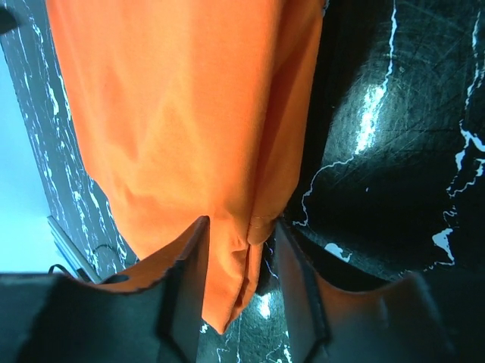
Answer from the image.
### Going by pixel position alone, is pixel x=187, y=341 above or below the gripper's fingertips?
In the image, pixel x=187, y=341 is below the gripper's fingertips.

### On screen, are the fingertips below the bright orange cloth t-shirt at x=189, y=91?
Yes.

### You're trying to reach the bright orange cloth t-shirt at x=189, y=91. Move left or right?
Left, that's it.

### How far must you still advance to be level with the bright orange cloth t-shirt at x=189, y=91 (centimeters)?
Still 3.2 cm.

